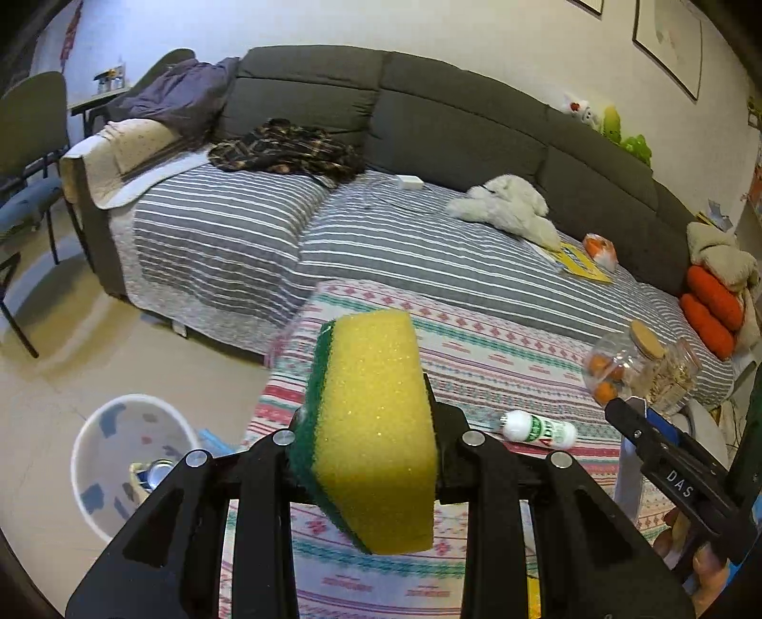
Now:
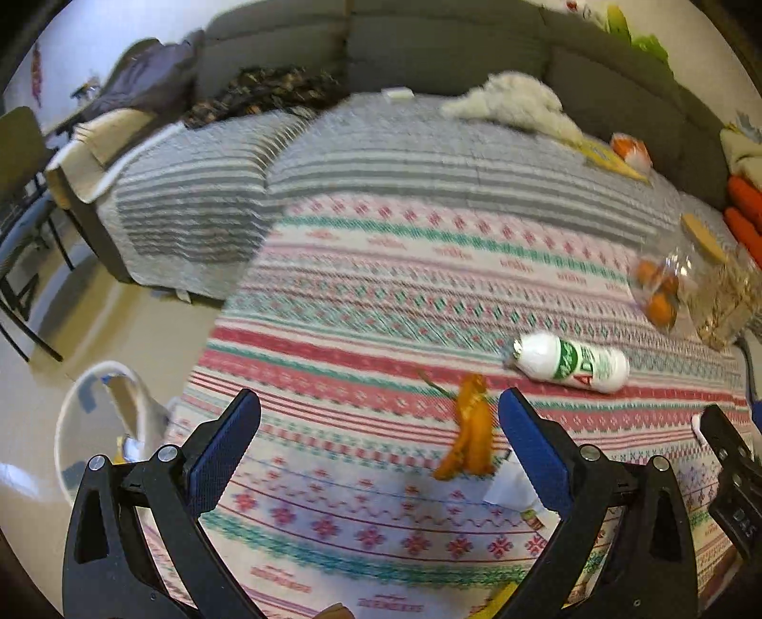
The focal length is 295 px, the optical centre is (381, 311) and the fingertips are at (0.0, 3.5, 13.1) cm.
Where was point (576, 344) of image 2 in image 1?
[541, 418]
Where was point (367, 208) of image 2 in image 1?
[392, 301]
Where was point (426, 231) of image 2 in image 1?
[437, 327]
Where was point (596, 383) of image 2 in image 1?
[554, 444]
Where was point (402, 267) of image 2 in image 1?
[420, 355]
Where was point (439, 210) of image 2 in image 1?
[447, 310]
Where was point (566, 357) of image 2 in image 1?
[534, 427]
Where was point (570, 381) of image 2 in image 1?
[536, 443]
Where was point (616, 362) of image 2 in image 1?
[567, 431]
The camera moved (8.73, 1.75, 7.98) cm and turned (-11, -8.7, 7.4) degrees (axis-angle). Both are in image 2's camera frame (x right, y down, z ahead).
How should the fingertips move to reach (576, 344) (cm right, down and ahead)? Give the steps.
In image 1: (541, 418)
Lens distortion: too large to triangulate
Depth by eye ≈ 19.1 cm
Right of the camera ≈ 15.2 cm
Down from the camera ≈ 2.6 cm
Offset = (right, down, depth) − fingertips = (15.2, 2.6, 19.1) − (0.0, 3.5, 13.1) = (15.2, -0.9, 6.0) cm
If I closed now, would that point be between the fingertips? no
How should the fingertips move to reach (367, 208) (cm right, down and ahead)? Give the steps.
In image 1: (392, 301)
Lens distortion: small
With the camera's turn undone = (392, 301) rotated by (11, 8.7, -7.4) degrees = (433, 238)
Shift in x = 433 − 367 = 66 px
Pixels from centre = 433 − 381 = 52 px
Depth = (focal length × move right − pixels from centre × move ahead) / shift = (295 × 8.73 − 52 × 7.98) / 66 = (2575.35 − 414.96) / 66 = 2160.39 / 66 = 32.7 cm
Right of the camera ≈ -1.5 cm
Down from the camera ≈ -11.9 cm
Offset = (right, down, depth) − fingertips = (-1.5, -11.9, 32.7) − (0.0, 3.5, 13.1) = (-1.5, -15.4, 19.6) cm
If I closed now, would that point be between the fingertips? no
